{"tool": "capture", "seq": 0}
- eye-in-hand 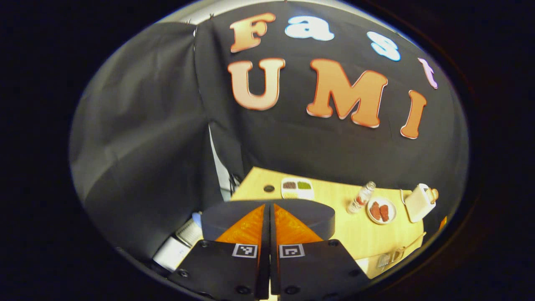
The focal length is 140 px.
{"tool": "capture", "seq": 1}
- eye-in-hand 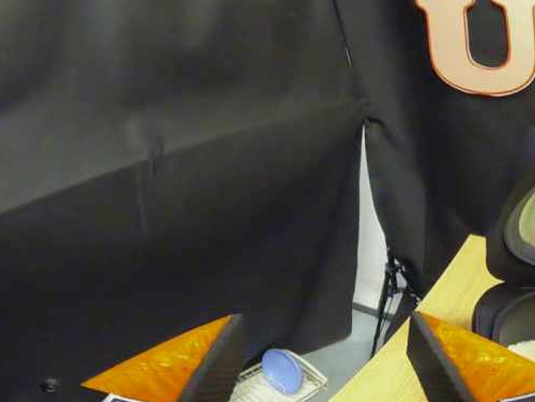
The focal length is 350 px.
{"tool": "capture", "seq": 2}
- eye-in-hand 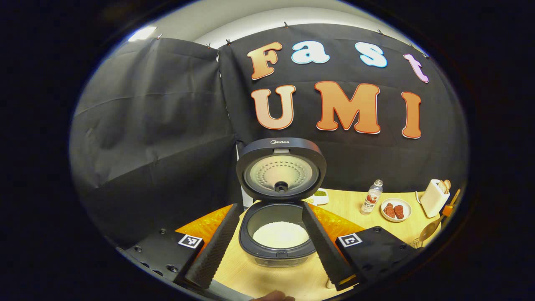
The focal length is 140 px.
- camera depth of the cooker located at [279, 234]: 38.0 cm
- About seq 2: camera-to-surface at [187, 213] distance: 66.3 cm
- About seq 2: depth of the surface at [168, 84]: 53.2 cm
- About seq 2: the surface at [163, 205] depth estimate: 51.1 cm
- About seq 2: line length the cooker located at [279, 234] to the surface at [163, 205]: 63.3 cm
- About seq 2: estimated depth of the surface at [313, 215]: 11.7 cm
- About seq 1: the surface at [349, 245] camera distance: 118.8 cm
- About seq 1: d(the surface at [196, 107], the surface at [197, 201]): 19.4 cm
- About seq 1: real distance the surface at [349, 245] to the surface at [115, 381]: 115.1 cm
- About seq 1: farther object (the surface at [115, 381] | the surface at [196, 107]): The surface at [196, 107]
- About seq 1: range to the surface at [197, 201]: 61.9 cm
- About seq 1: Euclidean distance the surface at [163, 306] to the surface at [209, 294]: 12.1 cm
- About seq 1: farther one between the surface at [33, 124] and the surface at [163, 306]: The surface at [163, 306]
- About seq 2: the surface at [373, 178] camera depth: 60.9 cm
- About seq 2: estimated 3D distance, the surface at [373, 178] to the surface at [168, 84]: 139.4 cm
